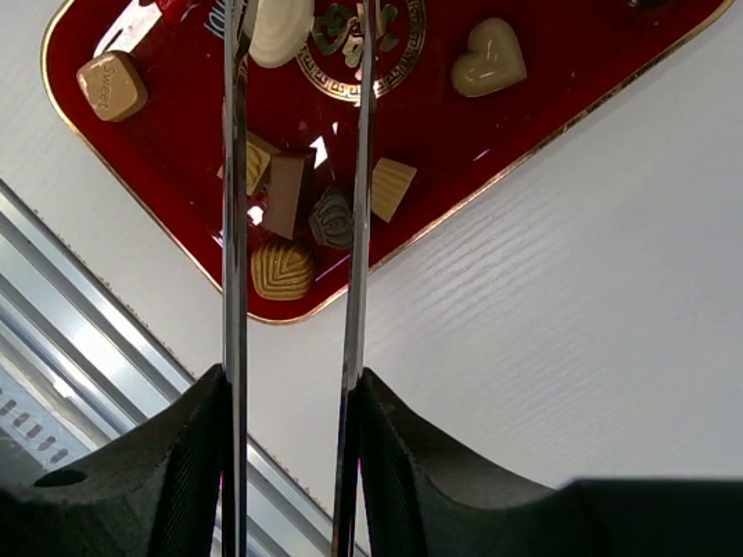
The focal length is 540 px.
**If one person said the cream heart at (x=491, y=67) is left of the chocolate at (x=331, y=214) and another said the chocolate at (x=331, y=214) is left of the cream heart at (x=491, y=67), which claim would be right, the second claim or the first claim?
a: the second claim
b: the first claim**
a

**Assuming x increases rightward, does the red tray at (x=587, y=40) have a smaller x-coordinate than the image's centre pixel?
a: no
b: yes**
a

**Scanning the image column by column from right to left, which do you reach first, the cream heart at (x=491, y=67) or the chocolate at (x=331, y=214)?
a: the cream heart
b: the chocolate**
a

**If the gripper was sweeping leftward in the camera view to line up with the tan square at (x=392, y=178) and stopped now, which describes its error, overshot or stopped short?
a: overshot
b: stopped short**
a

